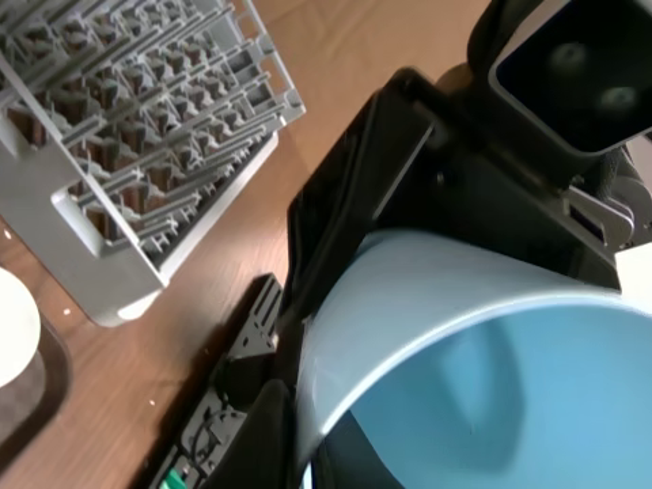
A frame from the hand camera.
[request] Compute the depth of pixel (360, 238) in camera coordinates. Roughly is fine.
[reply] Around 0.12 m.
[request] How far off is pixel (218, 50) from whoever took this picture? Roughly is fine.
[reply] Around 0.68 m.
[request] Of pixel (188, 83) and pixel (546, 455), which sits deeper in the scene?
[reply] Pixel (188, 83).
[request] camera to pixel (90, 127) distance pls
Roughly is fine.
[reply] Around 0.36 m.
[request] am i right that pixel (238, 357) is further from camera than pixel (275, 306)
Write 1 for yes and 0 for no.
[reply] 0
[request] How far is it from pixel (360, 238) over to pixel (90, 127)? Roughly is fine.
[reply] Around 0.33 m.
